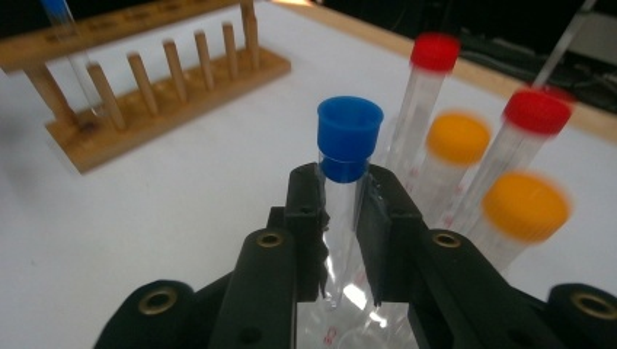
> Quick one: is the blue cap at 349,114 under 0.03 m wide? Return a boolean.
True
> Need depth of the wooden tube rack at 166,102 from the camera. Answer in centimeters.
Somewhere near 30.2 cm.
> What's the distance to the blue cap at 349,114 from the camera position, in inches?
The blue cap at 349,114 sits about 2.7 in away.
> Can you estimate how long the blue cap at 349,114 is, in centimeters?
It comes to about 1.9 cm.
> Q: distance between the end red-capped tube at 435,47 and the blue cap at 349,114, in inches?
About 4.2 in, straight-line.
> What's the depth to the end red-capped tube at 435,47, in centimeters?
Somewhere near 14.7 cm.
